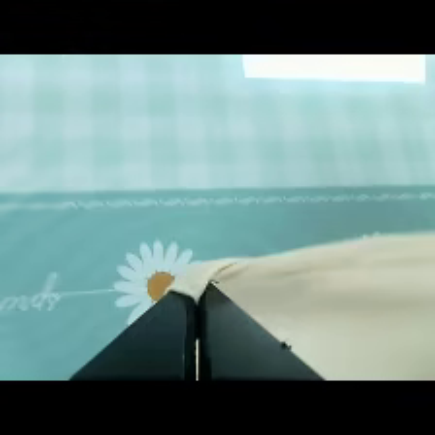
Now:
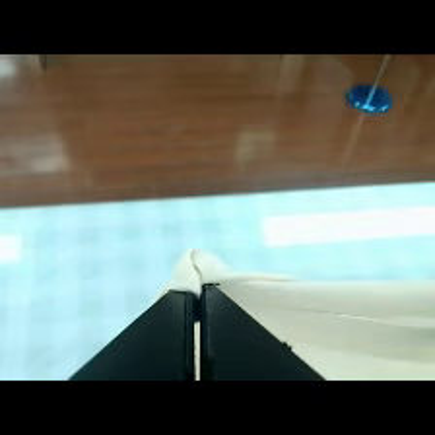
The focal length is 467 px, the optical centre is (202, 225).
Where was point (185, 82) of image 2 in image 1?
out of view
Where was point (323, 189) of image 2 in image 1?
out of view
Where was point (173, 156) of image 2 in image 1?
out of view
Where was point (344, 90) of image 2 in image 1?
out of view
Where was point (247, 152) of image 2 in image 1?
out of view
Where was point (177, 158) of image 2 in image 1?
out of view
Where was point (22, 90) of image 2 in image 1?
out of view
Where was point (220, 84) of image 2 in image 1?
out of view
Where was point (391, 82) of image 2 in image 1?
out of view
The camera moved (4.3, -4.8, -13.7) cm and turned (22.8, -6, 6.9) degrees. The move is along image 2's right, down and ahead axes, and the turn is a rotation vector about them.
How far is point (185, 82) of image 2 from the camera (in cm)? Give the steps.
Match in image 1: out of view, so can't triangulate
Depth ≈ 118.2 cm
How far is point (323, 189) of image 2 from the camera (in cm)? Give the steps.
Match in image 1: out of view, so can't triangulate
Depth ≈ 97.3 cm
